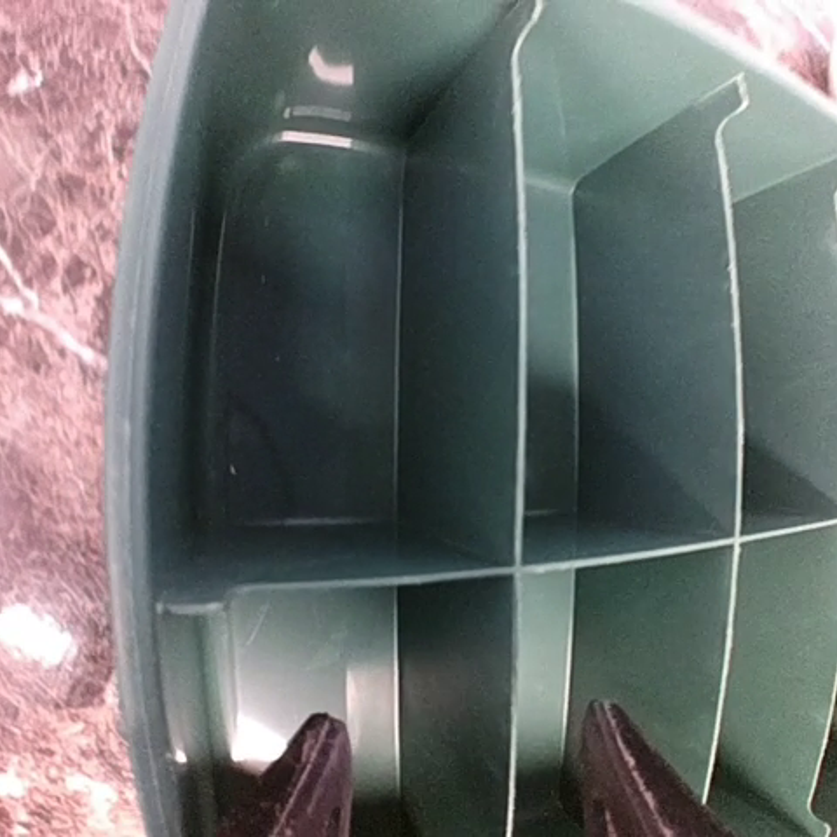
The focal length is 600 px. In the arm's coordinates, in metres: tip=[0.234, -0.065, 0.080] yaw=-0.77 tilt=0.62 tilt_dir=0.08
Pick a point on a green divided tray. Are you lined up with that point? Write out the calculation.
Green divided tray: at (550, 358)
Going straight down, the gripper lands at: (349, 623)
Offset right in the image: about 0.063 m
Offset up in the image: about 0.074 m
Image right, in the arm's axes = (cos(yaw), sin(yaw)) = (cos(-0.77), sin(-0.77)) = (0.718, -0.696)
Image up, in the arm's axes = (-sin(yaw), cos(yaw)) = (0.696, 0.718)
Move = offset right * image right + offset up * image up = 0.063 * (0.718, -0.696) + 0.074 * (0.696, 0.718) = (0.097, 0.009) m
Target = tip + move = (0.234, -0.065) + (0.097, 0.009) = (0.331, -0.056) m
Length of the move = sqrt(0.097^2 + 0.009^2) = 0.097 m
Lined up (within 0.02 m)? 0.097 >= 0.02, so no
